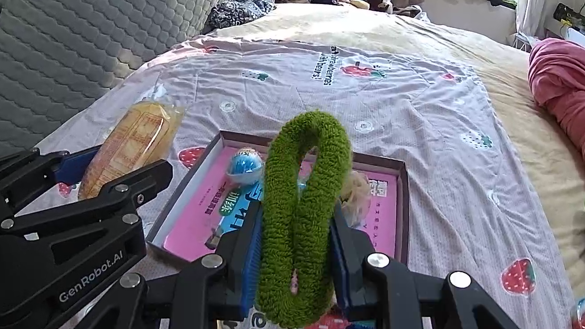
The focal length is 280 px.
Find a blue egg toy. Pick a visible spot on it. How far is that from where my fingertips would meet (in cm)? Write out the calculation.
Where the fingertips would meet: pixel (298, 213), depth ≈ 12.9 cm
Blue egg toy: pixel (245, 169), depth ≈ 35.8 cm
Forward = object depth - fingertip depth = 35.8 - 12.9 = 22.9 cm
Right of the fingertips ≈ -6.8 cm
Down from the fingertips ≈ 0.5 cm
Total distance = sqrt(forward^2 + right^2 + down^2) = sqrt(22.9^2 + (-6.8)^2 + 0.5^2) = 23.9 cm
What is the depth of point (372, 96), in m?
0.583
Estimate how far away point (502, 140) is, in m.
0.463
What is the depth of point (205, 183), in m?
0.399
